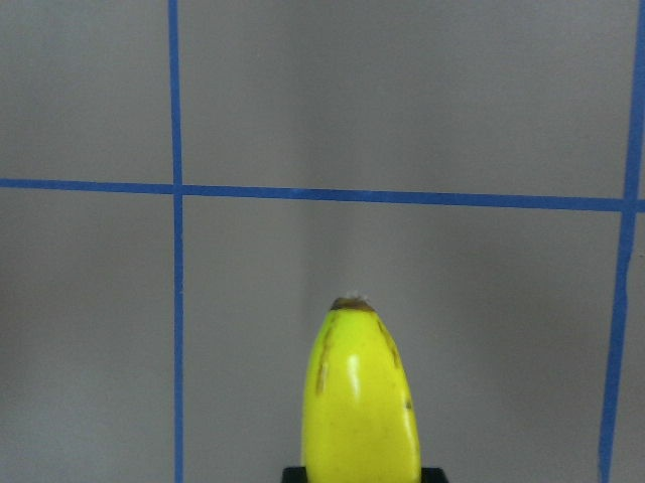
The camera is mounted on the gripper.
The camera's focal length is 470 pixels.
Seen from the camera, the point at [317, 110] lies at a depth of 415 millimeters.
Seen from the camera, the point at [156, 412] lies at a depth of 497 millimeters.
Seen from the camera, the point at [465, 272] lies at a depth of 392 millimeters.
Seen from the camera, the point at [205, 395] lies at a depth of 478 millimeters.
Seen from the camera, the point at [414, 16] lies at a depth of 384 millimeters.
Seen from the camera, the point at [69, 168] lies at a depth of 499 millimeters.
